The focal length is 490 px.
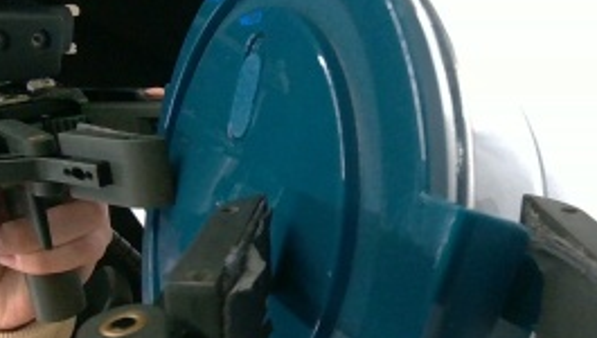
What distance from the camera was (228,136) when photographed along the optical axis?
0.538 feet

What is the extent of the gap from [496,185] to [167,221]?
124 mm

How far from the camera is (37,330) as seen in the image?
29.6cm

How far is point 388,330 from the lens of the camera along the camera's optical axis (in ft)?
0.246

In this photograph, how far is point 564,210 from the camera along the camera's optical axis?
87 millimetres

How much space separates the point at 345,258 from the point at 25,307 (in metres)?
0.253

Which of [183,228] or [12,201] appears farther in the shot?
[12,201]

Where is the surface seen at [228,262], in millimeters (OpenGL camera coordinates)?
(-11, -15, -78)

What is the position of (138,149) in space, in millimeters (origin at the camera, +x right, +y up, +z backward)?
(-50, 6, -163)

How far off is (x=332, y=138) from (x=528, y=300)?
0.047 m

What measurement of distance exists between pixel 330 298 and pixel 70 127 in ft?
0.564

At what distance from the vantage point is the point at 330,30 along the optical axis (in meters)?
0.106

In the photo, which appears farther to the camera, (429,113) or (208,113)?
(208,113)

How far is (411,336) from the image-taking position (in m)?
0.071

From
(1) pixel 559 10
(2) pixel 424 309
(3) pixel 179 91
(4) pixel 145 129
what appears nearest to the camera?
(2) pixel 424 309

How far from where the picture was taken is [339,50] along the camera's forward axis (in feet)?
0.328

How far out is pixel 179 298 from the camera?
72 millimetres

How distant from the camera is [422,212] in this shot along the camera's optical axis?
0.243 feet

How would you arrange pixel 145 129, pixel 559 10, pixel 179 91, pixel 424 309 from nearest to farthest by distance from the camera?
pixel 424 309 → pixel 559 10 → pixel 179 91 → pixel 145 129

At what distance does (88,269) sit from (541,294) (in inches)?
9.72

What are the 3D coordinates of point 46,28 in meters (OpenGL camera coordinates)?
(-0.112, 0.063, -0.238)

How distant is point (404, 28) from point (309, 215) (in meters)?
0.039

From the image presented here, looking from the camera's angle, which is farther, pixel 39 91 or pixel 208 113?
pixel 39 91
